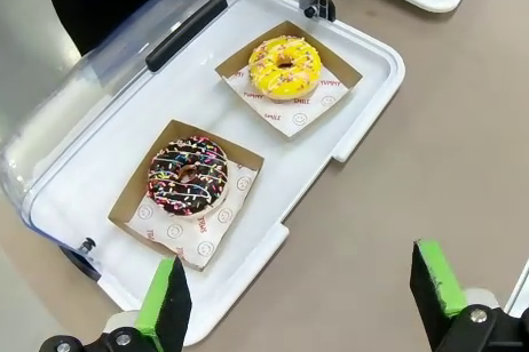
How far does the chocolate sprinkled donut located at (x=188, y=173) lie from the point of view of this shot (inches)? 17.5 in
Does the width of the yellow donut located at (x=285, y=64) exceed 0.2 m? No
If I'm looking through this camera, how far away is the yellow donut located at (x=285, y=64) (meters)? 0.541 m
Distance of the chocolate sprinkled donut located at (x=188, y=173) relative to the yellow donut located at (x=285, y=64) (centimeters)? 19.7 cm
